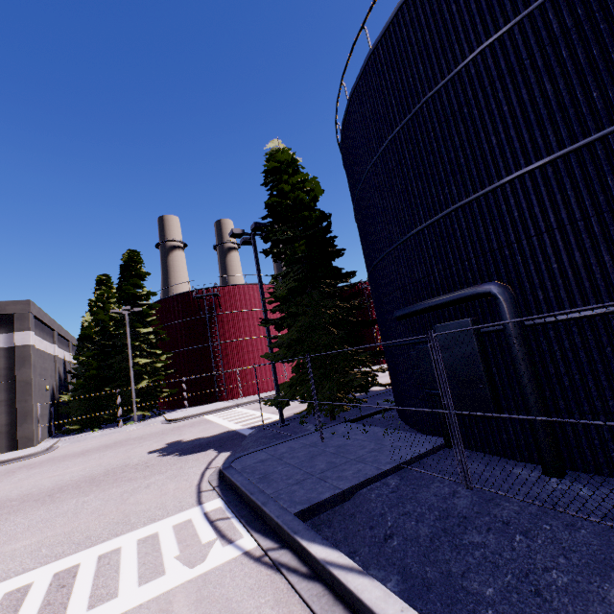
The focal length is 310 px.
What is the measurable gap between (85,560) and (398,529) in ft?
20.4

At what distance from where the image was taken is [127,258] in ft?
102

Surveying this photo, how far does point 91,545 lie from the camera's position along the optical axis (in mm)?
6758

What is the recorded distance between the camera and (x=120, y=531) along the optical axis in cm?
714

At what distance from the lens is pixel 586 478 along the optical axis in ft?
18.6

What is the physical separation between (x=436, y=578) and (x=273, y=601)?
7.63 ft

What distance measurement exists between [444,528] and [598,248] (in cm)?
570

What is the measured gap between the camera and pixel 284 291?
14531mm

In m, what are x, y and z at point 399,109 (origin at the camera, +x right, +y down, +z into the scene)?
(2.71, -5.77, 8.98)

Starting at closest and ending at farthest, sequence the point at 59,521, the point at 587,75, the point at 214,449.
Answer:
the point at 587,75 → the point at 59,521 → the point at 214,449

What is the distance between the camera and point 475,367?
7254 millimetres

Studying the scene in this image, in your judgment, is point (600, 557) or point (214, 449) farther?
point (214, 449)

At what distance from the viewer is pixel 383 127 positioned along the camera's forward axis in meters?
9.70

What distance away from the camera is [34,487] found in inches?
483

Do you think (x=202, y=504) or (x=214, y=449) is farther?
(x=214, y=449)

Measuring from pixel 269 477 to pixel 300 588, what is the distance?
13.1 ft

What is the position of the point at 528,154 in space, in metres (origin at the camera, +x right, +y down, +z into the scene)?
(4.57, -3.14, 6.34)

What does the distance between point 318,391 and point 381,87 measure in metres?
11.1

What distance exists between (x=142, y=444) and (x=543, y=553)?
18.4m

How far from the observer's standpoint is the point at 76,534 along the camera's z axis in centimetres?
741

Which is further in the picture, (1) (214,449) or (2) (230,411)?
(2) (230,411)

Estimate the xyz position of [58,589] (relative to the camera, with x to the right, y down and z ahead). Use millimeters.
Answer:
(-4378, 4968, 5398)

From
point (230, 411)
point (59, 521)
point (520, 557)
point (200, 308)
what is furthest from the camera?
point (200, 308)
